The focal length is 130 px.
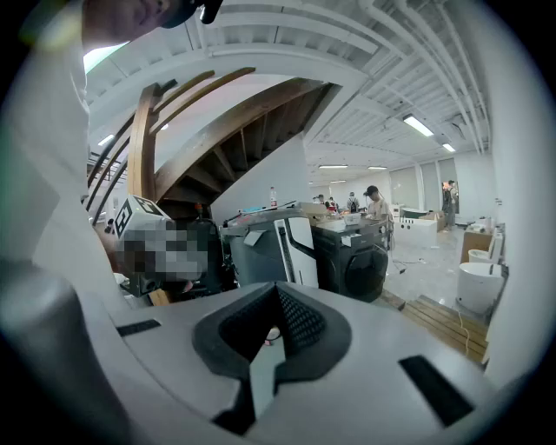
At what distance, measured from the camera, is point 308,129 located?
2.05 meters

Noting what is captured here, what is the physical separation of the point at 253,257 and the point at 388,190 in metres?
6.92

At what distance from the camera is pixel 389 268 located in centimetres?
203.2

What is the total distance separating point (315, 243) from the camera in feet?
4.40

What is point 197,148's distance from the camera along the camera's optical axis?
0.81m

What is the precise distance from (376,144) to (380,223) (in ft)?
12.21

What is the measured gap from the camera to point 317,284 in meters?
1.15

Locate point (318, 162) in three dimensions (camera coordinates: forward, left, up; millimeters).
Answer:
(4643, -1522, 2150)

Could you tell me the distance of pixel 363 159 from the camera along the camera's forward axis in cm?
429.5

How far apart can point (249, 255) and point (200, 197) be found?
4.240 ft

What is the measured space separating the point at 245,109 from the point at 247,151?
33.79 inches

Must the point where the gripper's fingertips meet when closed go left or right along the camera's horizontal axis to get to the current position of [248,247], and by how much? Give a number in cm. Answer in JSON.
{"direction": "left", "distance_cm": 19.2}

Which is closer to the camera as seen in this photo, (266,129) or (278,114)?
(278,114)

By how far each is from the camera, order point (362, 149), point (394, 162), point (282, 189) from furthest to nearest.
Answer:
point (394, 162)
point (362, 149)
point (282, 189)

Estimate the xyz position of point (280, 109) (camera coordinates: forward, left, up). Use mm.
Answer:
(1107, -18, 1130)

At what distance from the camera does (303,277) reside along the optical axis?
100.1cm

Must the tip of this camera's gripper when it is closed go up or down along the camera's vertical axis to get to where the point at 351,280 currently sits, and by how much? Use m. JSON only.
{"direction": "down", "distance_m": 0.458}

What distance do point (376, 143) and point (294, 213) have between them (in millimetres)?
4084

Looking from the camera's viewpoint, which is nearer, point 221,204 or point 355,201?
point 221,204

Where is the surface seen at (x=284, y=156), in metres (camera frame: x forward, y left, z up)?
(2.262, -0.112, 1.164)

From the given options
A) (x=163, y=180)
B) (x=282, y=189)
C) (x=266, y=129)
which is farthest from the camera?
(x=282, y=189)

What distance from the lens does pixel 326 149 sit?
11.615 feet

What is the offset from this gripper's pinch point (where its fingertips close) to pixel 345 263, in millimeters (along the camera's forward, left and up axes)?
(858, -549, -308)

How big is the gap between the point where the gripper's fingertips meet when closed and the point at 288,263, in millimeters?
879

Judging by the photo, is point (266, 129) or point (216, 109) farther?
point (266, 129)

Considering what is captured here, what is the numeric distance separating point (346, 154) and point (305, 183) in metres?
2.78

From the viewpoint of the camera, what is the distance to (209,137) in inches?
32.39
